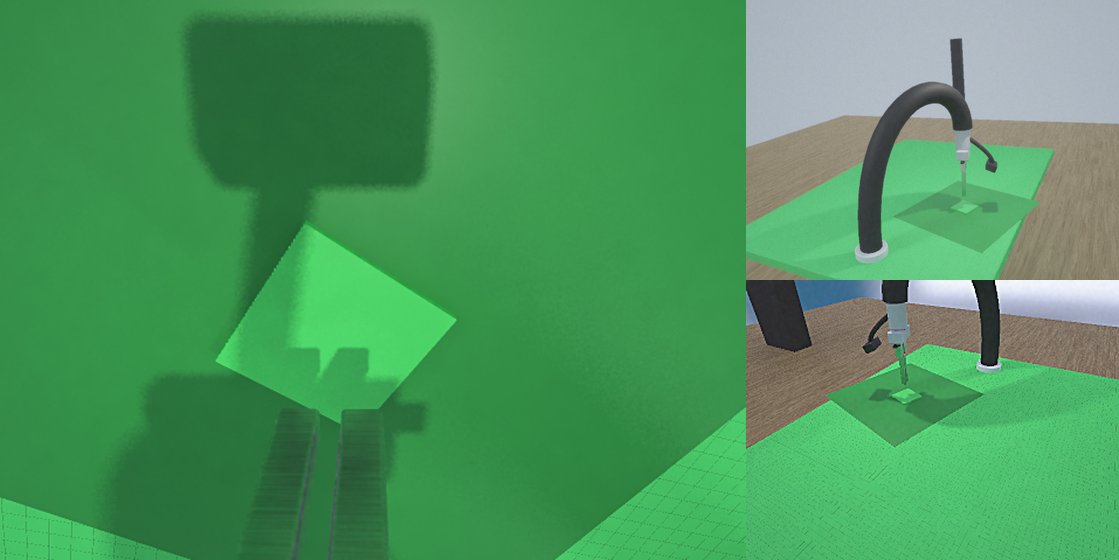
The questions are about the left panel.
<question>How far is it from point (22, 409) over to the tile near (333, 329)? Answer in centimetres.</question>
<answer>14.2</answer>
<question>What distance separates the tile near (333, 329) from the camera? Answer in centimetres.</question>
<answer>15.9</answer>
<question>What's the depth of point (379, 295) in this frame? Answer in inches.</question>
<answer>6.1</answer>
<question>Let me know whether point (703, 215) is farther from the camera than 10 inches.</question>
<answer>no</answer>
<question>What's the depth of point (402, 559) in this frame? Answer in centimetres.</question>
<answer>22.6</answer>
